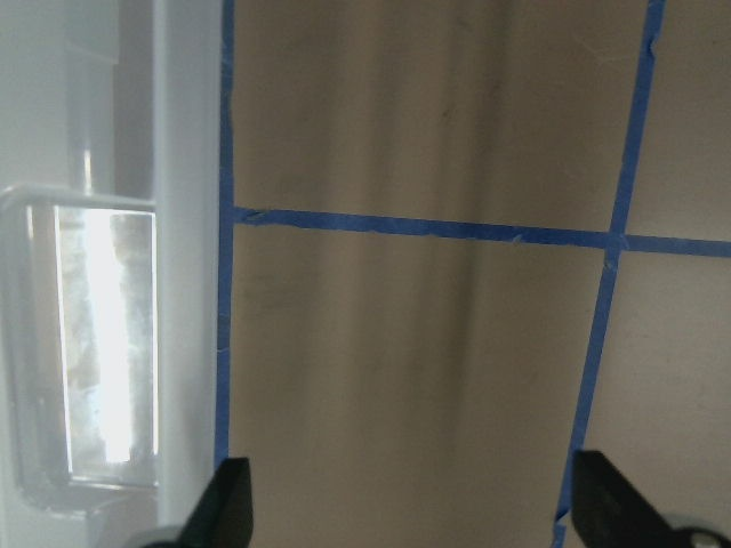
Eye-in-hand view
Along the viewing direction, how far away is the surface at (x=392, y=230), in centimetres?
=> About 31.7 cm.
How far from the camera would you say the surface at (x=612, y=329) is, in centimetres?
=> About 34.1 cm.
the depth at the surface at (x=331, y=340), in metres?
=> About 0.332 m.
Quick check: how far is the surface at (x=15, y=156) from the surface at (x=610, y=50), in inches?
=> About 13.1 in.
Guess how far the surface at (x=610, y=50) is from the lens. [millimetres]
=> About 300 mm.
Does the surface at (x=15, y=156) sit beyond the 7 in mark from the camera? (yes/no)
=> Yes.
